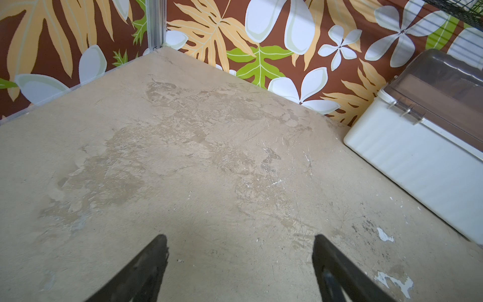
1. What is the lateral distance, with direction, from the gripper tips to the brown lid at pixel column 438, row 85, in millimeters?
352mm to the right.
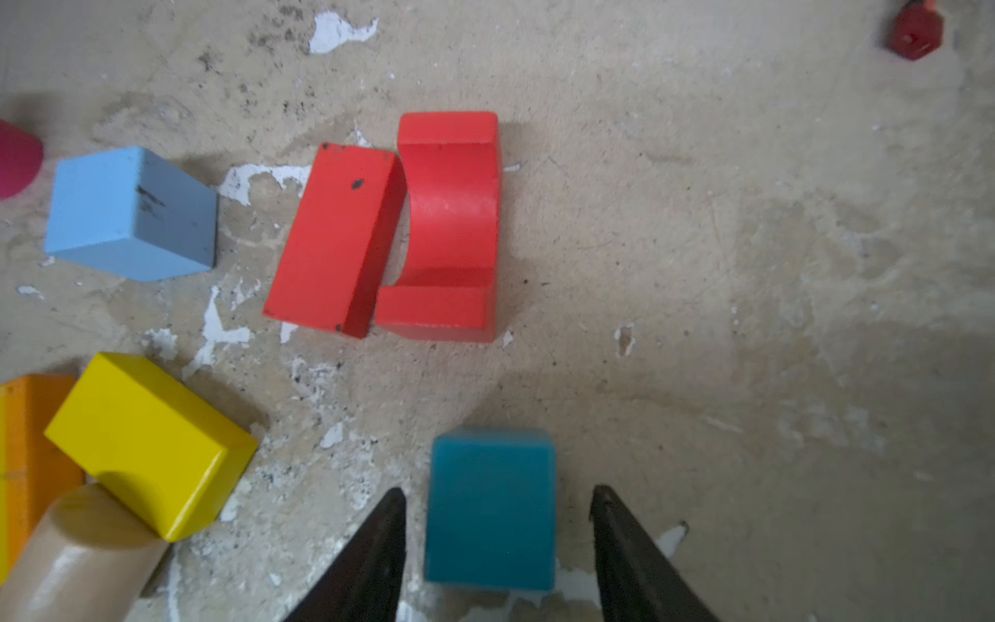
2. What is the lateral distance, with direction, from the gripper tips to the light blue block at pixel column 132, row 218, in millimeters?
110mm to the left.
